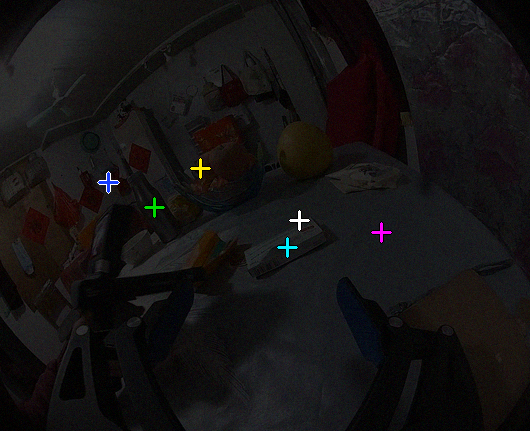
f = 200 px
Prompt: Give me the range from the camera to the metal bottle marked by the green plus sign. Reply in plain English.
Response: 472 millimetres or so.

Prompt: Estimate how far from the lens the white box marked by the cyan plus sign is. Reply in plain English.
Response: It's 236 millimetres away.

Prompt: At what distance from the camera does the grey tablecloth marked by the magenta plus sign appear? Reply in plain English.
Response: It's 209 millimetres away.

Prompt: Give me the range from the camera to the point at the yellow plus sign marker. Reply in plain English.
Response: I'd estimate 451 millimetres.

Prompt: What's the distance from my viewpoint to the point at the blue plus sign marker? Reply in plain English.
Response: 2256 millimetres from the camera.

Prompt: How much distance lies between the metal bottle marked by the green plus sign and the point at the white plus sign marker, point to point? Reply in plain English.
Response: 382 millimetres or so.

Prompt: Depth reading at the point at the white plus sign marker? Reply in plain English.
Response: The depth is 309 millimetres.

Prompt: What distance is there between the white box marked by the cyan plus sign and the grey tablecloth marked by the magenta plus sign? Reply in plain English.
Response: I get 113 millimetres.

